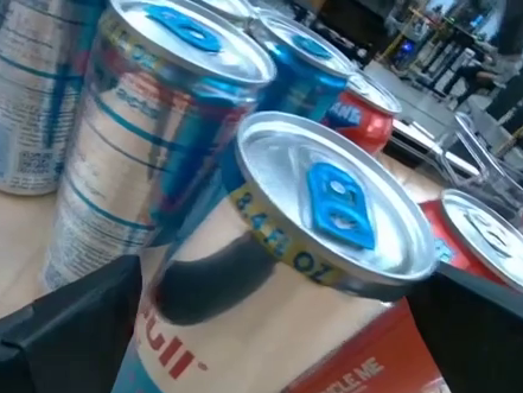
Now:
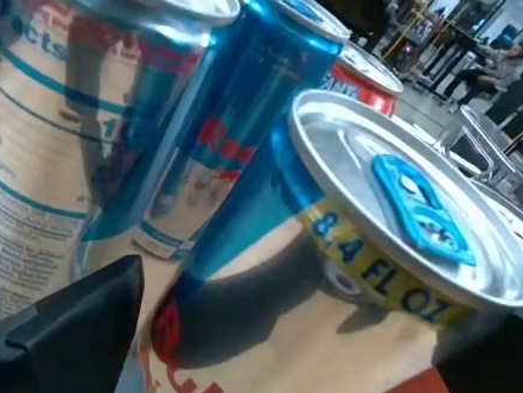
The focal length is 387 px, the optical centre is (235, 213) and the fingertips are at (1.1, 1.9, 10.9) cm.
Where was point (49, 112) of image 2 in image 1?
[129, 148]
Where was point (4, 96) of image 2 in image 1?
[97, 135]
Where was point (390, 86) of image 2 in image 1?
[389, 105]
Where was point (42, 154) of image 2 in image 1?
[123, 181]
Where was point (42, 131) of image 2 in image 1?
[123, 162]
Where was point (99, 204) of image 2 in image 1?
[163, 218]
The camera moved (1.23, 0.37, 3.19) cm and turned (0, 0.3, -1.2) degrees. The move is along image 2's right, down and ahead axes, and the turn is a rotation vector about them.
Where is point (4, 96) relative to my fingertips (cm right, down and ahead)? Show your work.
Match in image 1: (97, 135)
Lens distortion: small
Without the rotation = (97, 135) rotated by (0, -0.3, 1.2) degrees = (96, 132)
Parallax in x = 96 - 4 = 92 px
Pixels from centre = 96 - 235 = -139 px
Depth = (focal length × move right - pixels from centre × move ahead) / parallax = (387 × 1.23 - (-139) × 3.19) / 92 = (476.01 - (-443.41)) / 92 = 919.42 / 92 = 10.0 cm
Right of the camera = (x - centre x) × depth / focal length = (4 - 235) × 10.0 / 387 = -6.0 cm
Down from the camera = (y - centre y) × depth / focal length = (96 - 213) × 10.0 / 387 = -3.0 cm
Offset = (right, down, depth) - fingertips = (-6.0, -3.0, 10.0) - (1.1, 1.9, 10.9) = (-7.1, -4.9, -0.9) cm
Between the fingers? no
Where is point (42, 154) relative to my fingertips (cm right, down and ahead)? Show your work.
Match in image 1: (123, 181)
Lens distortion: small
Without the rotation = (123, 181) rotated by (0, -0.3, 1.2) degrees = (121, 179)
Parallax in x = 121 - 42 = 79 px
Pixels from centre = 121 - 235 = -114 px
Depth = (focal length × move right - pixels from centre × move ahead) / parallax = (387 × 1.23 - (-114) × 3.19) / 79 = (476.01 - (-363.66)) / 79 = 839.67 / 79 = 10.6 cm
Right of the camera = (x - centre x) × depth / focal length = (42 - 235) × 10.6 / 387 = -5.3 cm
Down from the camera = (y - centre y) × depth / focal length = (154 - 213) × 10.6 / 387 = -1.6 cm
Offset = (right, down, depth) - fingertips = (-5.3, -1.6, 10.6) - (1.1, 1.9, 10.9) = (-6.4, -3.5, -0.3) cm
Between the fingers? no
